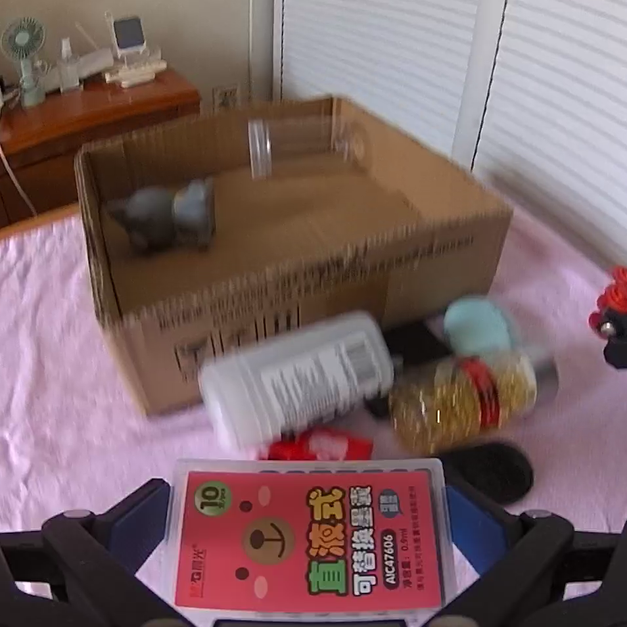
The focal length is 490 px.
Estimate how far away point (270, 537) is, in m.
0.123
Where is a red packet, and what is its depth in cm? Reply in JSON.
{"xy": [280, 538], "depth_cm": 12.3}
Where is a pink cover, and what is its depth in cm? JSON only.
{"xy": [20, 426], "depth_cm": 25.7}
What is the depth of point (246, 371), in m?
0.208
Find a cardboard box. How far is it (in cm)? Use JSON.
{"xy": [334, 254], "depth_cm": 23.9}
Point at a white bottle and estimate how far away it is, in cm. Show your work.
Position in the image: (290, 381)
Endpoints: (281, 335), (314, 423)
Size in pixels = √((314 - 281)² + (423 - 335)²) = 94 px
True size ≈ 4.2 cm
Depth = focal length · true size / size in pixels = 490 · 4.2 / 94 = 21.9 cm
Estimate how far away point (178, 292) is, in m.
0.306
